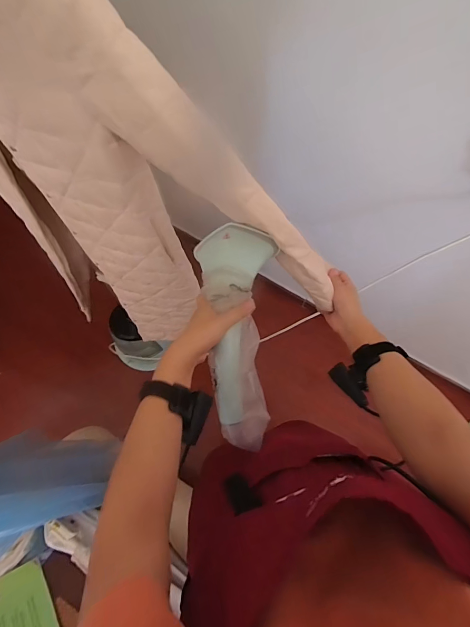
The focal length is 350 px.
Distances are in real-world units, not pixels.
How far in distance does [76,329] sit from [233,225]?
103.7cm

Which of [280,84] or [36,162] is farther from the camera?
[280,84]

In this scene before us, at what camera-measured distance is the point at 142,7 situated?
69.0 cm

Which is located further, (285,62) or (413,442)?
(285,62)

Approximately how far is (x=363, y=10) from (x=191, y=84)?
0.365 m

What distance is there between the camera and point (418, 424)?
1.317 feet

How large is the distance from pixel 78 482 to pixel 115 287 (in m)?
0.443

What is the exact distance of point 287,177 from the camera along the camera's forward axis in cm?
83.6

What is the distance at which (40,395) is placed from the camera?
1317mm

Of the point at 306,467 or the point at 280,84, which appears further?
the point at 280,84

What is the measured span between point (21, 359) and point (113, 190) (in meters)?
1.126

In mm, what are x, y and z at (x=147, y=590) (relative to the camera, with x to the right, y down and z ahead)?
(-69, 219, 274)

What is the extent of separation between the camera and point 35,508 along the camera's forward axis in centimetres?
58.7

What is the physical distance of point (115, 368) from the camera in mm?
1343

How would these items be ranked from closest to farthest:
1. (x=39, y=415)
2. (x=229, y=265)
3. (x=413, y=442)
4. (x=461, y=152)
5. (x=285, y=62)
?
1. (x=413, y=442)
2. (x=229, y=265)
3. (x=461, y=152)
4. (x=285, y=62)
5. (x=39, y=415)

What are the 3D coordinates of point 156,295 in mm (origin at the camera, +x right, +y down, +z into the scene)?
(-195, -45, 866)

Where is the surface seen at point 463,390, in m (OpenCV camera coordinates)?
(0.867, 0.291, 1.319)

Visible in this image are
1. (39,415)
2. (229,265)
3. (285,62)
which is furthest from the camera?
(39,415)

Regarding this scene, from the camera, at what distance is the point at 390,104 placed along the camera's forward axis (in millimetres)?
656

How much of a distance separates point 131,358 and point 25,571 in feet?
2.332

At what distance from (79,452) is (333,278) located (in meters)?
0.585

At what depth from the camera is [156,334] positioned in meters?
1.113

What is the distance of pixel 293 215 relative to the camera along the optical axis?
2.877 ft
